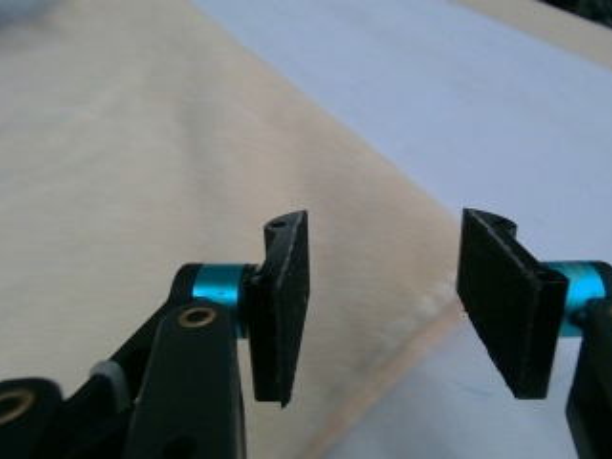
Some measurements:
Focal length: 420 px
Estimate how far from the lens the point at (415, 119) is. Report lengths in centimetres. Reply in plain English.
The distance between the lens and the point at (415, 119) is 22.2 cm.
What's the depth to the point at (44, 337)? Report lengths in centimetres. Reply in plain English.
The z-distance from the camera to the point at (44, 337) is 17.4 cm.
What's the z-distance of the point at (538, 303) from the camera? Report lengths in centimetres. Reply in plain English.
The depth of the point at (538, 303) is 6.7 cm.
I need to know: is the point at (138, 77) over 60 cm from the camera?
no
